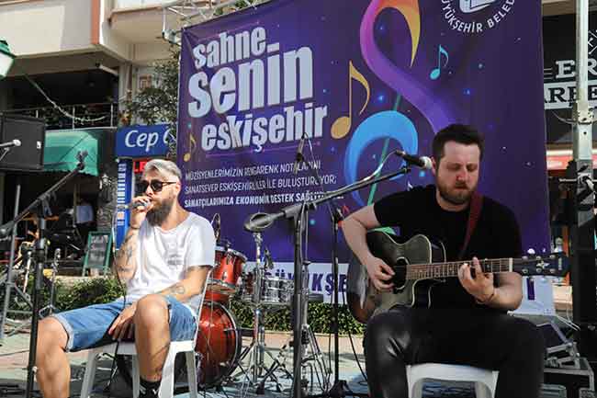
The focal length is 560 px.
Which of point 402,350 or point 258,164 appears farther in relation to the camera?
point 258,164

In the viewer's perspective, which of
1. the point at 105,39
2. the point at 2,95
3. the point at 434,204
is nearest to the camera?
the point at 434,204

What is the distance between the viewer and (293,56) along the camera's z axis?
5.11 metres

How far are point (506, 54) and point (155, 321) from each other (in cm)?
298

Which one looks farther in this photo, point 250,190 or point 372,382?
point 250,190

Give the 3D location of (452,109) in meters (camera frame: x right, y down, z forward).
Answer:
(1.16, -0.67, 4.19)

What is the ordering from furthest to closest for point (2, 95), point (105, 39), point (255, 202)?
point (2, 95), point (105, 39), point (255, 202)

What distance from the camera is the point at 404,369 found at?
8.21 ft

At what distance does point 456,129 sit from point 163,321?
1799mm

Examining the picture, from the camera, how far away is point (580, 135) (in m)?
3.92

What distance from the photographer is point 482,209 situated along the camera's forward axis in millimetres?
2771

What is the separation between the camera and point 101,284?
786 cm

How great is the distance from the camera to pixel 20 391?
4059 millimetres

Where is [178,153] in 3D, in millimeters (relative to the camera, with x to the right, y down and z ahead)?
(-1298, -497, 6031)

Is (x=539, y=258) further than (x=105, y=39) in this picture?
No

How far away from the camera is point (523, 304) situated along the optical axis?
12.4ft

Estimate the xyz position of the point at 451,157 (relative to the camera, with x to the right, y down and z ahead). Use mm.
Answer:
(779, -211, 2836)

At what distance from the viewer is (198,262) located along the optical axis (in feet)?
10.6

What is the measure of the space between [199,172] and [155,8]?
278 inches

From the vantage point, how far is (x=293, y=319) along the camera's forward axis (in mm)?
2426

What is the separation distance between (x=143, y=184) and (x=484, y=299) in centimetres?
208

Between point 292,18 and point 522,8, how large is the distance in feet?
6.77

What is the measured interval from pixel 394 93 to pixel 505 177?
1137mm
